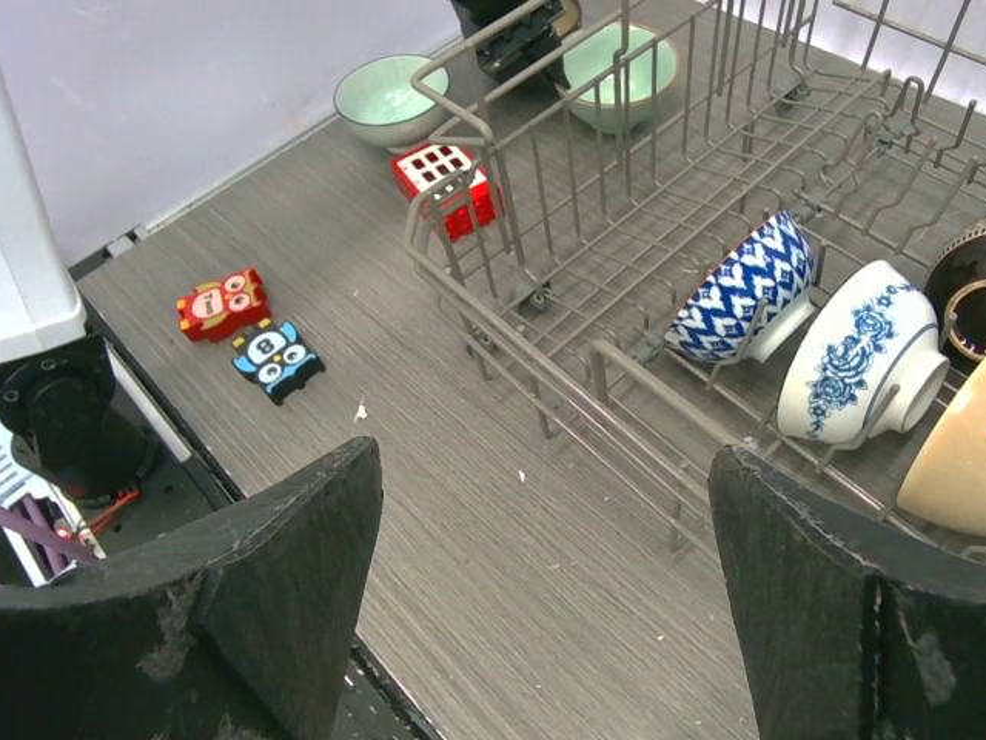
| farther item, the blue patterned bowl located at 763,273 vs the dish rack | dish rack |
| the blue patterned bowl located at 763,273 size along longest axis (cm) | 9.7 |
